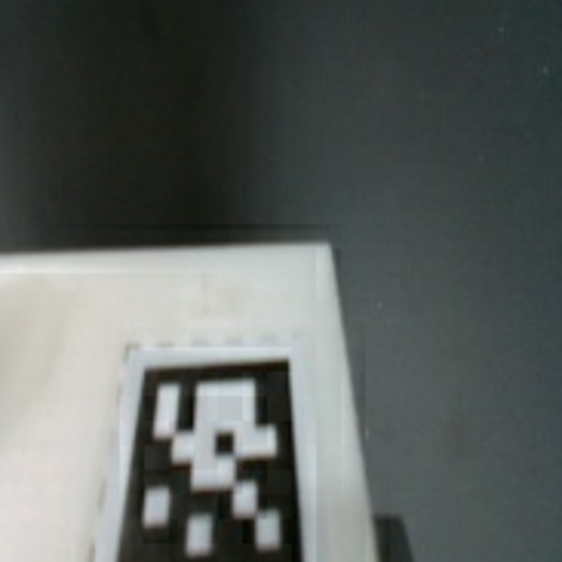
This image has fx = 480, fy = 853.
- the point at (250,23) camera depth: 12.9 cm
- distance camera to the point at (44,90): 13.0 cm
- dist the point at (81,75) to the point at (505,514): 16.4 cm
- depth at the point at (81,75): 13.0 cm
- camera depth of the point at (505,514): 17.9 cm
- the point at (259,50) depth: 13.1 cm
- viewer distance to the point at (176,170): 13.8 cm
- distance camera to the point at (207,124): 13.5 cm
